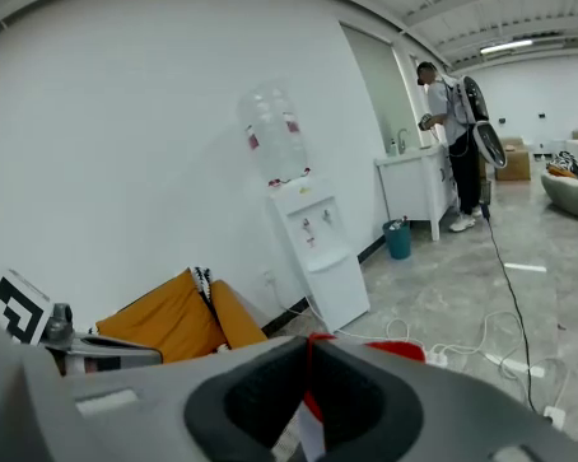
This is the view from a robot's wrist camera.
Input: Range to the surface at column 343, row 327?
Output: 983 millimetres
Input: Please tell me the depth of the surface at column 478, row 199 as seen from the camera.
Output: 1358 millimetres
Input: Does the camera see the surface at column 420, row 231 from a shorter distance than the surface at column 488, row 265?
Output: nope
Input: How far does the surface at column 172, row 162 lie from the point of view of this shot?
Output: 869 millimetres
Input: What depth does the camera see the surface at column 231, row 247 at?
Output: 1033 millimetres
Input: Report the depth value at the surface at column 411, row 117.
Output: 2244 millimetres
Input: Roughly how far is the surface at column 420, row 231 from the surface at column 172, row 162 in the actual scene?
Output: 2073 millimetres
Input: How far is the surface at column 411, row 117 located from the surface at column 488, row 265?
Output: 2371 millimetres
